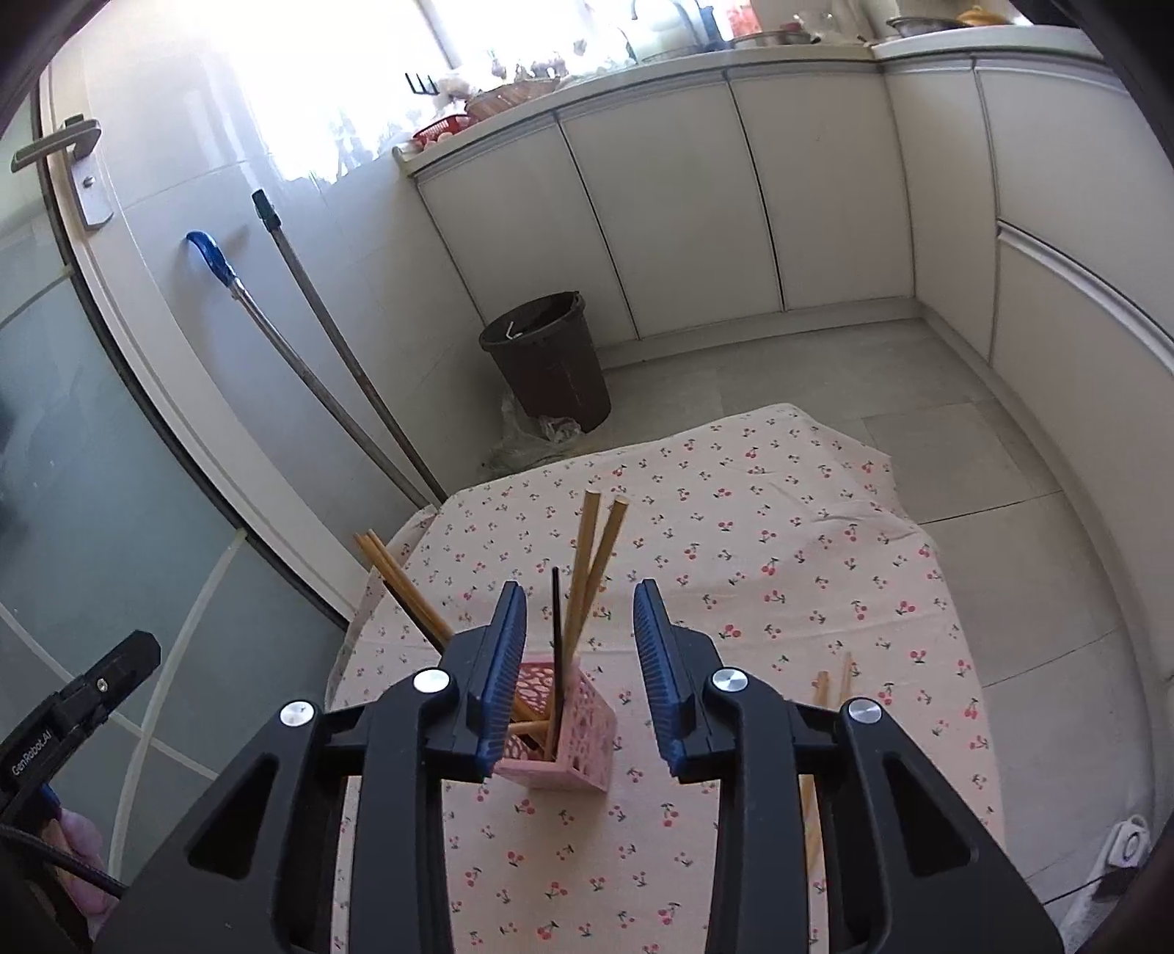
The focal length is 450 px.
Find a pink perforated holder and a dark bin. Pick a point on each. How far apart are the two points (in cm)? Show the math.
Pink perforated holder: at (566, 742), depth ≈ 22.4 cm
Dark bin: at (551, 360), depth ≈ 94.9 cm
Gap in the image plane ≈ 41.4 cm
Depth gap = 94.9 - 22.4 = 72.5 cm
Straight-line distance = sqrt(gap in the image plane^2 + depth gap^2) = sqrt(41.4^2 + 72.5^2) = 83.5 cm
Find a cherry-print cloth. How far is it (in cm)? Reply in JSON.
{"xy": [771, 558], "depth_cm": 36.2}
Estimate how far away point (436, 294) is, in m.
1.00
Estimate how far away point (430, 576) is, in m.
0.52
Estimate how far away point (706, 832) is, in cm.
22.8
